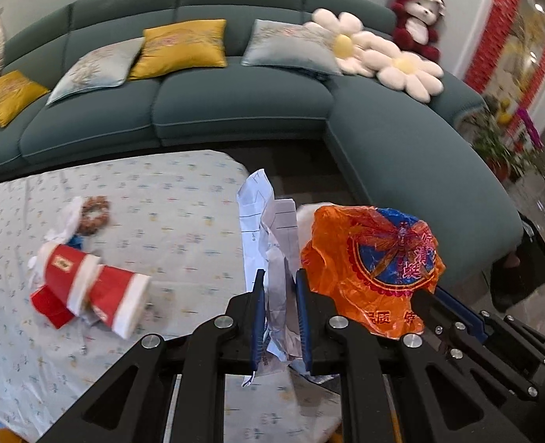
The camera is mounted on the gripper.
**Question:** Work out how far the point at (177, 224) is from the camera's viewpoint.
A. 15 inches
B. 5 inches
C. 8 inches
D. 3 inches
**Answer:** A

**Question:** Is the point at (130, 225) nearer to the camera than the point at (298, 415), or the other way round?
A. the point at (298, 415)
B. the point at (130, 225)
**Answer:** A

**Question:** How much extra distance from the camera does the point at (229, 19) have compared with the point at (79, 150)?
A. 20 inches
B. 9 inches
C. 4 inches
**Answer:** B

